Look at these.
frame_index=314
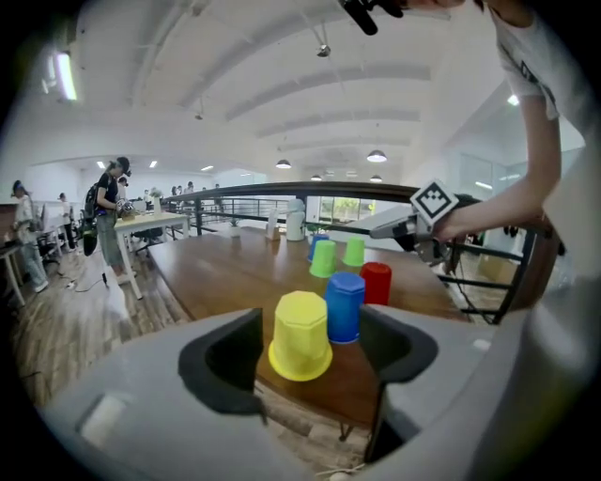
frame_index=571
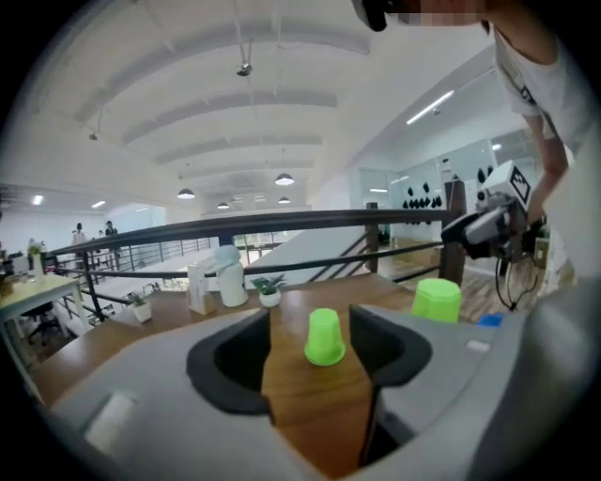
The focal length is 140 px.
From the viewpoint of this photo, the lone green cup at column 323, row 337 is 0.19 metres away.
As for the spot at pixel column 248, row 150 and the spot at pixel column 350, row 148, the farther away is the spot at pixel column 248, row 150.
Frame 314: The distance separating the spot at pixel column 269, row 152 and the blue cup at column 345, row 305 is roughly 6.15 metres.
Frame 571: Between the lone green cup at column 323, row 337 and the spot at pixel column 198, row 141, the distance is 4.73 metres.
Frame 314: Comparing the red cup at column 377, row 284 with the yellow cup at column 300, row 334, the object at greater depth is the red cup.
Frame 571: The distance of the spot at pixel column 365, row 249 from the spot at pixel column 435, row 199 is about 2.10 metres.
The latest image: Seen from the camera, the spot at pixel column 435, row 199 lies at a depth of 2.37 metres.
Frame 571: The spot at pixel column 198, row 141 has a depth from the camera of 2.76 metres.
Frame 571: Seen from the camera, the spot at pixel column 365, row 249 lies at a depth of 2.17 metres.
